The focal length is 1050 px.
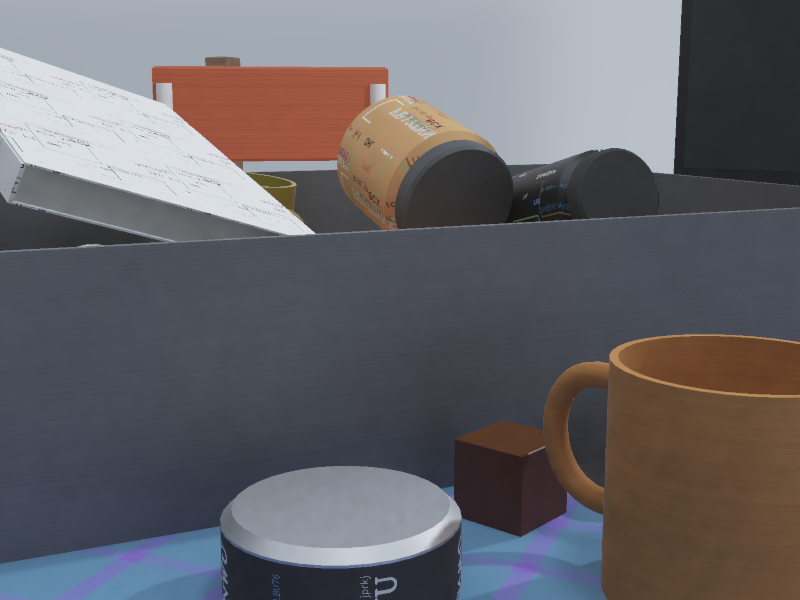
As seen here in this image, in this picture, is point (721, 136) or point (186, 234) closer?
point (186, 234)

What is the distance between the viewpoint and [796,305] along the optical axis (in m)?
0.56

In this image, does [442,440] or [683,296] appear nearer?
[442,440]

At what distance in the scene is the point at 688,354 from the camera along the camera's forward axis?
40.5 cm

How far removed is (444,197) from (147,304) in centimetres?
29.0

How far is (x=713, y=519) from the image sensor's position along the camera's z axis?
0.33m

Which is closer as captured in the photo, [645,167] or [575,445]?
[575,445]

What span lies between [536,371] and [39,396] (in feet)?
0.73

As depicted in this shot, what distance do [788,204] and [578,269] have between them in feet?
0.90

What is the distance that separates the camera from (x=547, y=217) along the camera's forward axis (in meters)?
0.65

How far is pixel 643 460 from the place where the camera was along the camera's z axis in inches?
13.60

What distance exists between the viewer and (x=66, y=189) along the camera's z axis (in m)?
0.47

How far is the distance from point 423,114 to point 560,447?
33.2 centimetres

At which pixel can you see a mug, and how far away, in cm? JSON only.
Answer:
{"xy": [692, 466], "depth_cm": 33.2}

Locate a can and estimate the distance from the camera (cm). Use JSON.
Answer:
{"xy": [341, 537], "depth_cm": 34.1}

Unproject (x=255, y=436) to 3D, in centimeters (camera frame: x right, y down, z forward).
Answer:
(-6.0, 5.7, 43.7)

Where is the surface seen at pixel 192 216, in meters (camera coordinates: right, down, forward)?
(-0.102, -0.041, 0.512)

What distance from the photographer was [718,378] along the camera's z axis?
407 mm

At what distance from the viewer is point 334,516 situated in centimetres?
35.8
